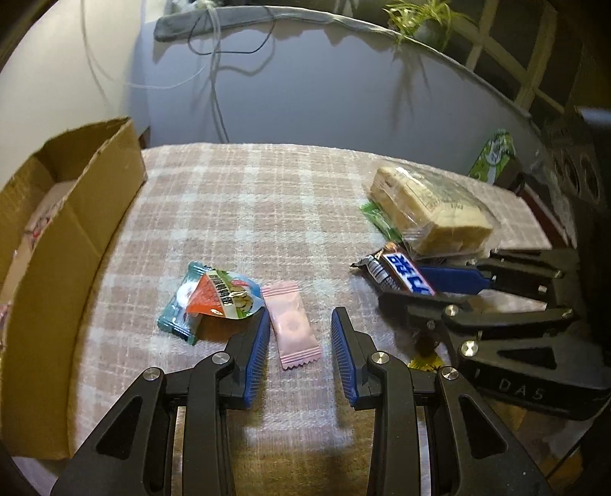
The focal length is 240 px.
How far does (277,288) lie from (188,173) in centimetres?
13.7

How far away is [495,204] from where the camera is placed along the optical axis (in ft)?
0.84

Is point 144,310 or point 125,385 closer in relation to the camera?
point 125,385

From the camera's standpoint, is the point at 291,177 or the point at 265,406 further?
the point at 291,177

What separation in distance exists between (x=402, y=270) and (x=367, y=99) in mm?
599

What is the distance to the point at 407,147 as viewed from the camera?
660 mm

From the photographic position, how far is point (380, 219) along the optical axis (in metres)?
0.18

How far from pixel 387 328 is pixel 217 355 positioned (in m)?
0.10

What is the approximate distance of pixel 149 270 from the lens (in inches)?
5.13

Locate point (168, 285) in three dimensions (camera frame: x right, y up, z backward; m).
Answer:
(-0.081, -0.020, -0.127)

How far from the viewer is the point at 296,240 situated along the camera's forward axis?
0.16 metres

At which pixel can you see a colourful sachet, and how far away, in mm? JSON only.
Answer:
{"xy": [213, 301], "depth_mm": 108}

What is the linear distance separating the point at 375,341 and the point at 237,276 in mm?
88

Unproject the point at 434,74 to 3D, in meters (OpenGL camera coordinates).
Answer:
(0.384, 0.516, -0.443)

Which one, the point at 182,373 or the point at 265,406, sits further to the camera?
the point at 265,406

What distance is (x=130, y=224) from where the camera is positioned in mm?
148

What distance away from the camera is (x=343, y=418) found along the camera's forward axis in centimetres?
9.9

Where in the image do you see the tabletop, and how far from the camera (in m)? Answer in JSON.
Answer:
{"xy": [248, 198], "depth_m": 0.179}

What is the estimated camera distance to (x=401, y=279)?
0.13m

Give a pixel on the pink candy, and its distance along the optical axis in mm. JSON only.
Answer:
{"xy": [293, 331], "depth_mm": 124}
